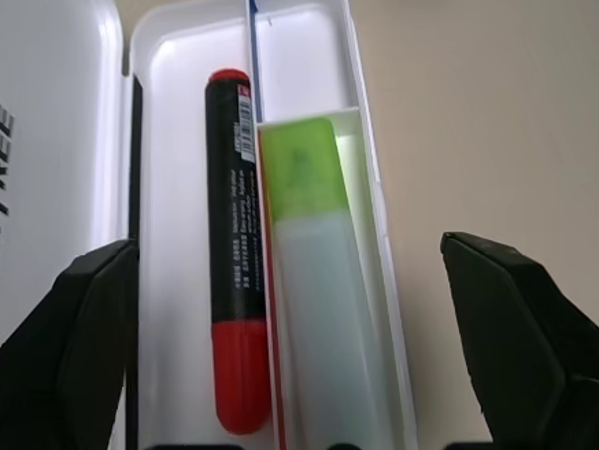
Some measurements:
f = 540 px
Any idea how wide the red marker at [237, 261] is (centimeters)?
1.6 cm
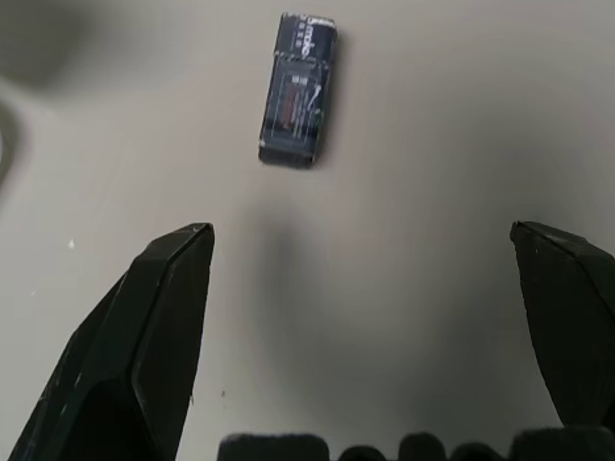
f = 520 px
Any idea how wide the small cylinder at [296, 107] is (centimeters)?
1.7 cm
